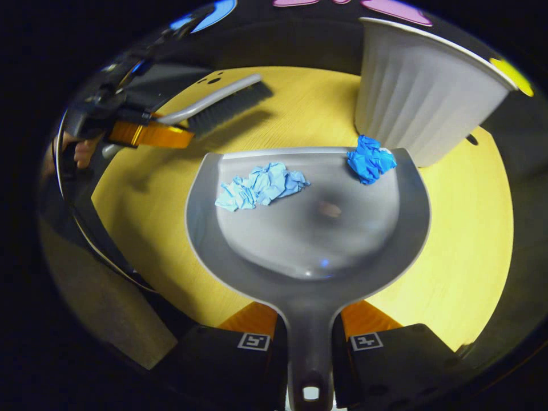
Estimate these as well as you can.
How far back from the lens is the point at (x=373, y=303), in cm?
Roughly 16.3 cm.

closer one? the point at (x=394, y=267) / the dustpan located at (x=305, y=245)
The point at (x=394, y=267).

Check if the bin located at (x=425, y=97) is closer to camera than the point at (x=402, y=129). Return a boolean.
True

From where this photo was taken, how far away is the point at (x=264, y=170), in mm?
Roughly 170 mm.

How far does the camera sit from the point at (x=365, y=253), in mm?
Roughly 131 mm.

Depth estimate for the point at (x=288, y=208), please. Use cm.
Roughly 16.1 cm.

